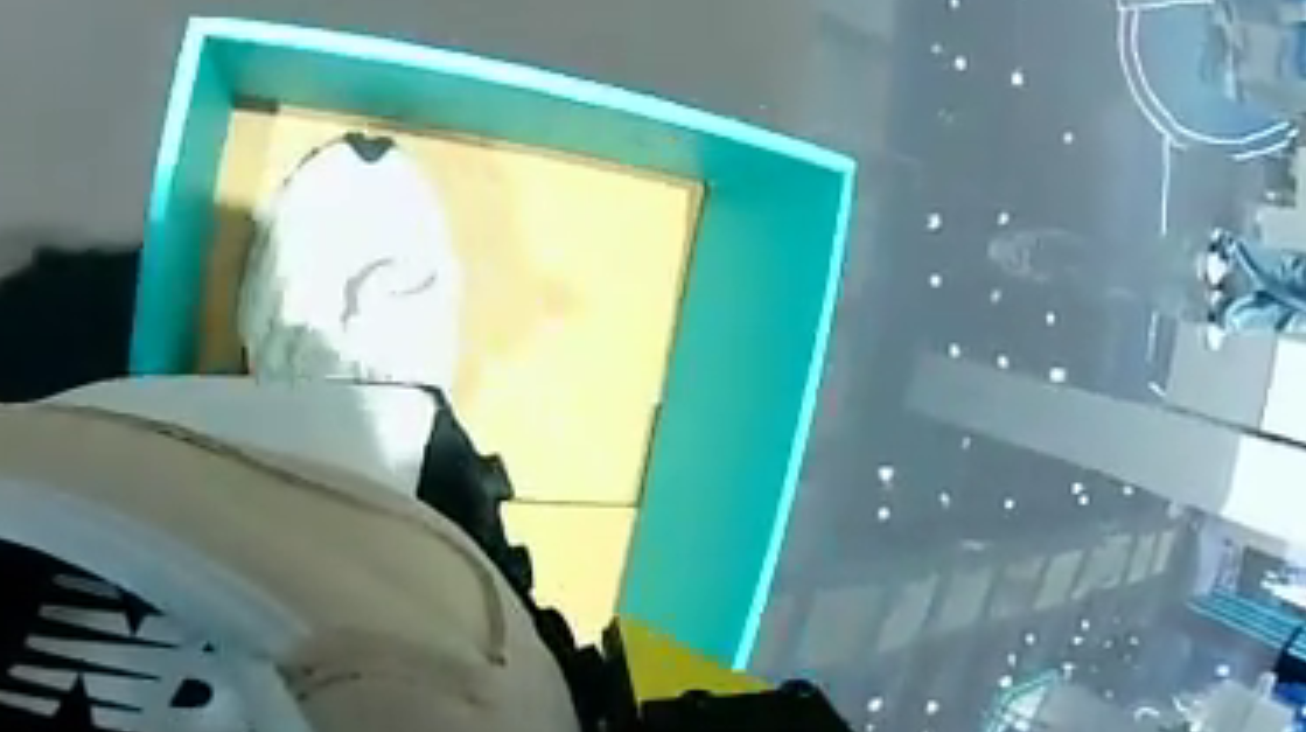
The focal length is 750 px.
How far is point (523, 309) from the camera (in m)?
0.426
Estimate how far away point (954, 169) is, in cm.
54.0
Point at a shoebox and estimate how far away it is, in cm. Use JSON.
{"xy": [649, 246], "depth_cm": 44.7}
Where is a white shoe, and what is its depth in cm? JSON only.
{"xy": [351, 285], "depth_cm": 32.1}
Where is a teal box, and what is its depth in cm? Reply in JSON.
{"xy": [782, 194], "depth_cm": 37.7}
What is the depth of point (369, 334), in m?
0.325
